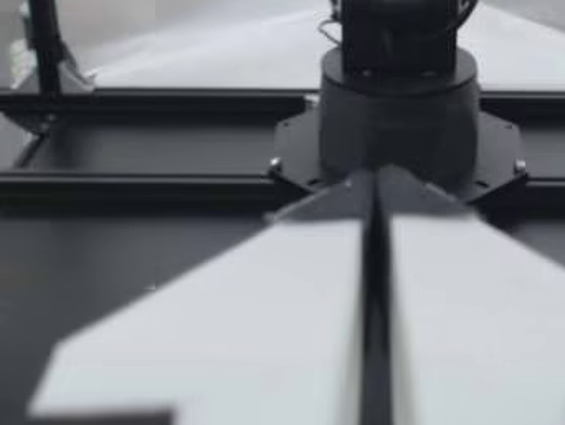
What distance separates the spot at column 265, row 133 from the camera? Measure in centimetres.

roughly 84.1 centimetres

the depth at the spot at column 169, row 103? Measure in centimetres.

roughly 88.1 centimetres

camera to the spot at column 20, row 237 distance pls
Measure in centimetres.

roughly 72.3 centimetres

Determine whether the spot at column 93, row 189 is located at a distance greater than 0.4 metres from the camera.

yes

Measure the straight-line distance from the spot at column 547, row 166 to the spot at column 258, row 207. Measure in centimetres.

roughly 21.8 centimetres

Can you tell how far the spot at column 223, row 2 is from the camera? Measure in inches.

roughly 40.4 inches

